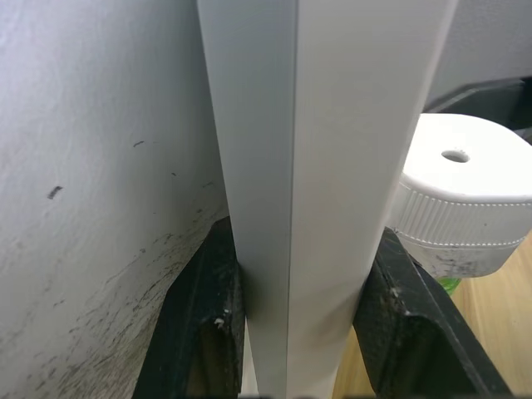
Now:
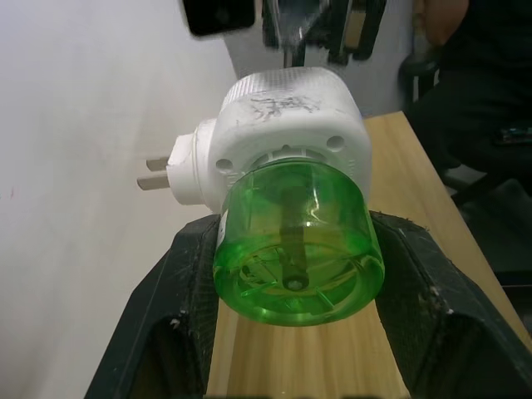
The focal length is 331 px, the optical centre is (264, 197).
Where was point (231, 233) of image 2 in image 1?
moved
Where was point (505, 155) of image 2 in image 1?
out of view
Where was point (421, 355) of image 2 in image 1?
on the gripper
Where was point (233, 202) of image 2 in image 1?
moved
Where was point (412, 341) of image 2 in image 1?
on the gripper
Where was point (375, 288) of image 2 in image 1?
on the gripper
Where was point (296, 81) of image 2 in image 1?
moved
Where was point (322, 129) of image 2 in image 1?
moved
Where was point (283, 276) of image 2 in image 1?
moved
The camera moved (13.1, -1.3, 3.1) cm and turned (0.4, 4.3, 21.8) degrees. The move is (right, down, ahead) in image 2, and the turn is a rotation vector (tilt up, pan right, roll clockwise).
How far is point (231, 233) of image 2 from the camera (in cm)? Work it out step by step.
Same point in image 1: it moved, so can't triangulate
Depth by eye ≈ 7.8 cm
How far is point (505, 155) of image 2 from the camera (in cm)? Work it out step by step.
Same point in image 1: out of view, so can't triangulate
Depth by eye ≈ 85.0 cm
